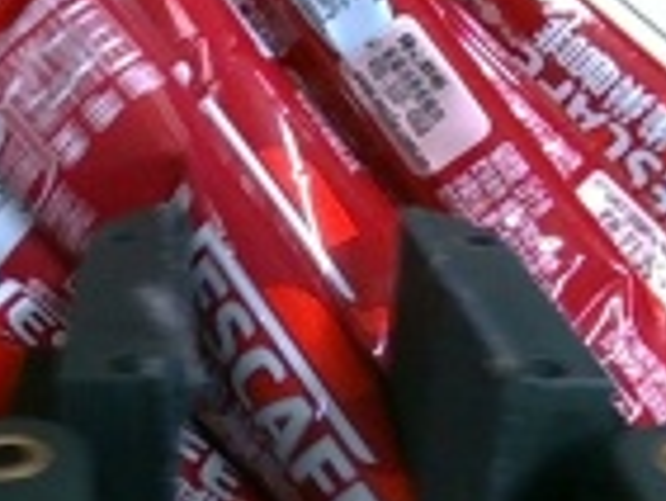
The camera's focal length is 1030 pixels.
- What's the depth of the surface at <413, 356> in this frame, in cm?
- It's 8.9 cm away.
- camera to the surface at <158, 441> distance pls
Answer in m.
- The depth is 0.070 m.
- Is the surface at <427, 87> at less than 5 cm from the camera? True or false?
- False.
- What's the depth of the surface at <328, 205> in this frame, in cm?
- Approximately 9.8 cm.
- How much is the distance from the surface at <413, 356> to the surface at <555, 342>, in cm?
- I get 1.4 cm.
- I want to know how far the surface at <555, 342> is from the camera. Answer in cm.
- I'd say 7.9 cm.
